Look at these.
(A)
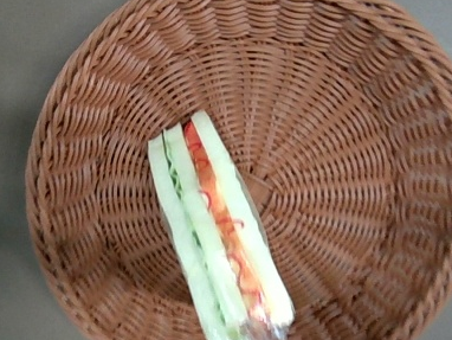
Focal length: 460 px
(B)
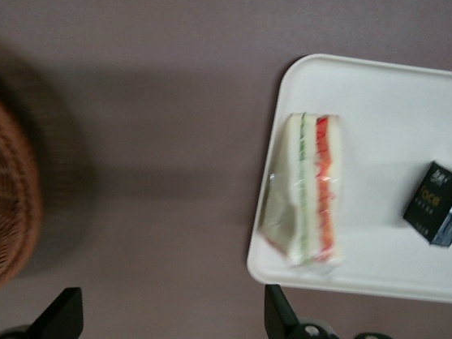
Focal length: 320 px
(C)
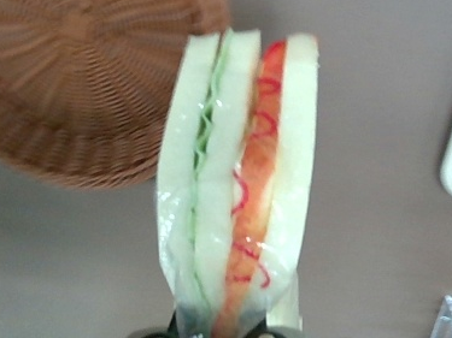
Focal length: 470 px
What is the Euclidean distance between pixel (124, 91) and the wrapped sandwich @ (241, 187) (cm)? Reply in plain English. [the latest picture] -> The wrapped sandwich @ (241, 187) lies at a distance from pixel (124, 91) of about 36.4 cm.
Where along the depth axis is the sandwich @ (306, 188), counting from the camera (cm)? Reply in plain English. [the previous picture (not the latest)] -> The sandwich @ (306, 188) appears at a camera distance of 30.9 cm.
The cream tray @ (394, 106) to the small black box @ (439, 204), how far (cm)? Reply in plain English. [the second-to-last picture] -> The segment joining the cream tray @ (394, 106) and the small black box @ (439, 204) has a length of 10.8 cm.
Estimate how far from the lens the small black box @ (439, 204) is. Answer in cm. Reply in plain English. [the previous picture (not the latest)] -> The small black box @ (439, 204) appears at a camera distance of 31.9 cm.
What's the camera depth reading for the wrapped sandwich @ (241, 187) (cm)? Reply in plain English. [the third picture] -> The wrapped sandwich @ (241, 187) is at a depth of 12.1 cm.
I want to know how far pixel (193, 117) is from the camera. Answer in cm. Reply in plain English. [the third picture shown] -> The distance from the camera to pixel (193, 117) is 13.1 cm.
